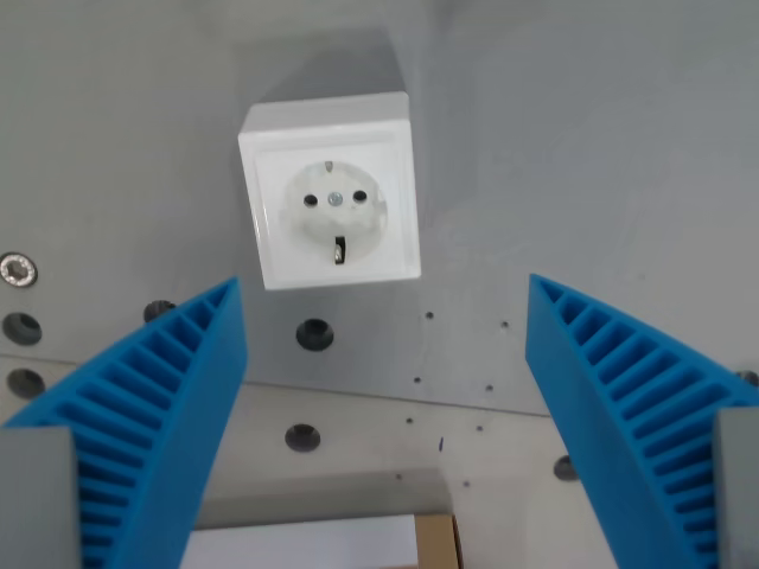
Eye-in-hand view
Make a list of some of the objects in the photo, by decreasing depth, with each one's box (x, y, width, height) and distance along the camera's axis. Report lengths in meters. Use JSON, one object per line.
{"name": "white cardboard box", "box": [180, 516, 280, 53], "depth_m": 0.364}
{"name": "white power socket", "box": [238, 92, 183, 197], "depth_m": 0.270}

